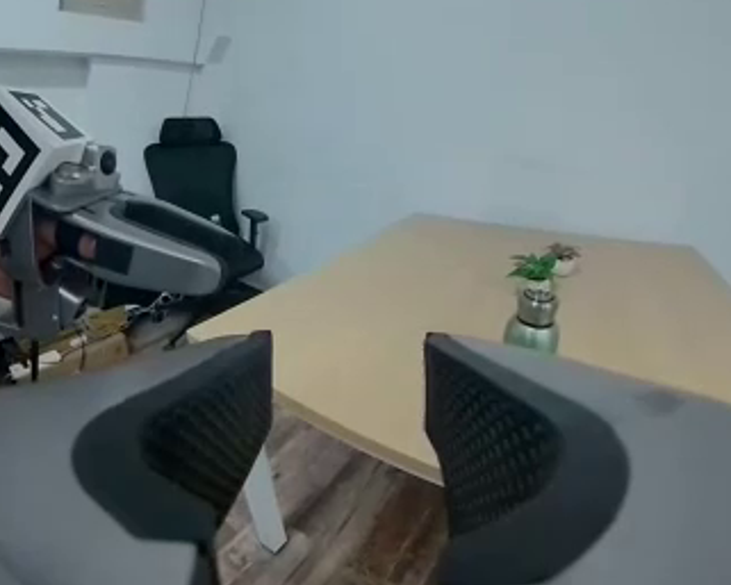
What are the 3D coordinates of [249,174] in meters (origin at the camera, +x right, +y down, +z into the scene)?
(-0.711, -0.690, 1.926)

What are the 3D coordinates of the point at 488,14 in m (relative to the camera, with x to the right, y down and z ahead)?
(0.496, -1.009, 0.977)

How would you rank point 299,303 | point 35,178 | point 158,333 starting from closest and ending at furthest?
point 35,178 < point 299,303 < point 158,333

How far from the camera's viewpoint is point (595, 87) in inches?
36.76

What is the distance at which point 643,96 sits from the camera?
871mm

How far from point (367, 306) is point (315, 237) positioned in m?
1.172

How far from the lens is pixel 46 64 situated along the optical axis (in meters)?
1.063

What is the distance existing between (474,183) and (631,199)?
593 mm

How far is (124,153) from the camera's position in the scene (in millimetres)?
1597

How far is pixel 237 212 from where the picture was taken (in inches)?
82.67

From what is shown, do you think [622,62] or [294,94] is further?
[294,94]

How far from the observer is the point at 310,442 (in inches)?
55.72

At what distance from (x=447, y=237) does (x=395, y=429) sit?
81.5 cm

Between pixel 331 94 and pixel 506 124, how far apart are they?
843 mm

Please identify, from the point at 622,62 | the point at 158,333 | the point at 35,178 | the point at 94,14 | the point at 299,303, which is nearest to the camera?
the point at 35,178

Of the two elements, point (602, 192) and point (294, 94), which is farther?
point (294, 94)

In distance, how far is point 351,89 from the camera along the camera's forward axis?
1387mm

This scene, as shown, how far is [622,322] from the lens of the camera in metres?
0.646

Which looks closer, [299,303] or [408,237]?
[299,303]

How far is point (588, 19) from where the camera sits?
2.725 feet

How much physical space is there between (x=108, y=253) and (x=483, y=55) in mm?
1383

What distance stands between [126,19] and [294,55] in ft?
3.318

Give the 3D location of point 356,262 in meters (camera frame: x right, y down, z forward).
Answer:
(-0.024, -0.079, 0.947)
